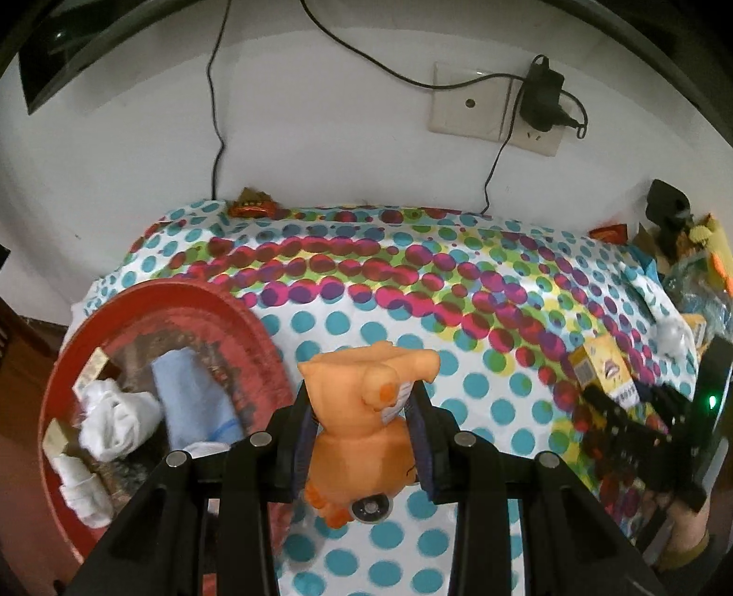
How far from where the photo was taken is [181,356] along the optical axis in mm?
194

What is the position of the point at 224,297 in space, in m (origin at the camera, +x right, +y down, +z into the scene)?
(-0.128, -0.001, 0.239)

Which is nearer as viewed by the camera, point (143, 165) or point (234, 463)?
point (234, 463)

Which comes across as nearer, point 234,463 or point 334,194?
point 234,463

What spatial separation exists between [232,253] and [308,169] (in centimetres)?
14.2

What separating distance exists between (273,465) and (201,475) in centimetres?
2.2

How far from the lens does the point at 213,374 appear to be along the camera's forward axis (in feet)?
0.761

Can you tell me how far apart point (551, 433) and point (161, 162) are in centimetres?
57.5

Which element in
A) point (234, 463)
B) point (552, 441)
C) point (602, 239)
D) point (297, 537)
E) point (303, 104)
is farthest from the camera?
point (602, 239)

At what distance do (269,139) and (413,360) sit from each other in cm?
32.2

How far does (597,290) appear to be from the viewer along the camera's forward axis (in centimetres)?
29.9

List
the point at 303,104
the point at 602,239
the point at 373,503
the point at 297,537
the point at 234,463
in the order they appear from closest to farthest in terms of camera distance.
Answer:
the point at 234,463 < the point at 373,503 < the point at 297,537 < the point at 303,104 < the point at 602,239

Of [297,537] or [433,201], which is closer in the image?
[297,537]

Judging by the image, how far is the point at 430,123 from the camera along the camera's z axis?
0.916ft

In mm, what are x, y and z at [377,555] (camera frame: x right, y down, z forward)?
(9, 186, 147)

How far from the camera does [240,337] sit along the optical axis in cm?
25.4

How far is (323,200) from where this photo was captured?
1.248ft

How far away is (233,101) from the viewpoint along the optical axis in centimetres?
25.7

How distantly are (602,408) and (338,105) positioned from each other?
1.335ft

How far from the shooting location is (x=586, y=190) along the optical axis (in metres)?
0.310

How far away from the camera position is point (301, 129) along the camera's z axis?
29.4 centimetres

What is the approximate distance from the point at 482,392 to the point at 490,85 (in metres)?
0.312

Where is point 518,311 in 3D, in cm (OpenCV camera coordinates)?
(16.2, 1.3, 27.9)
